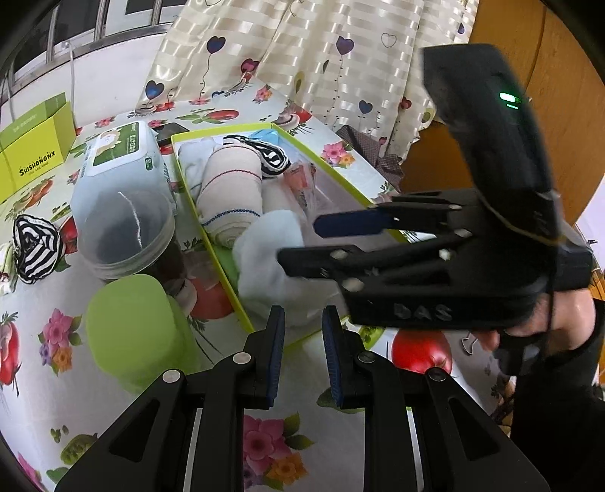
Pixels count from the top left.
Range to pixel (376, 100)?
619 millimetres
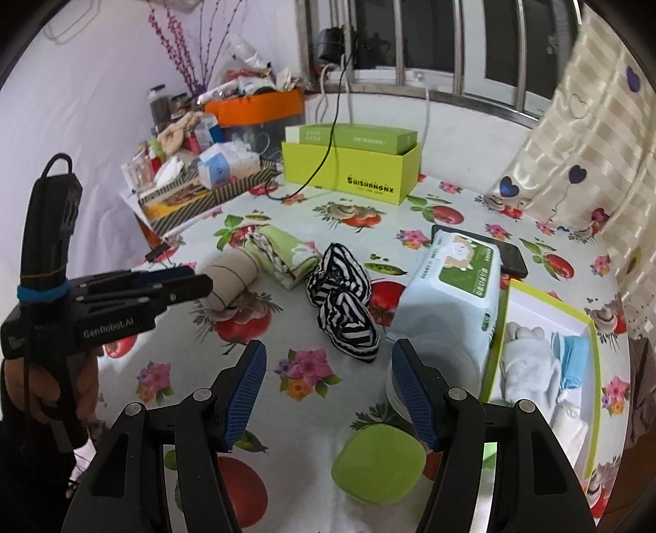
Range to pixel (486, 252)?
228 millimetres
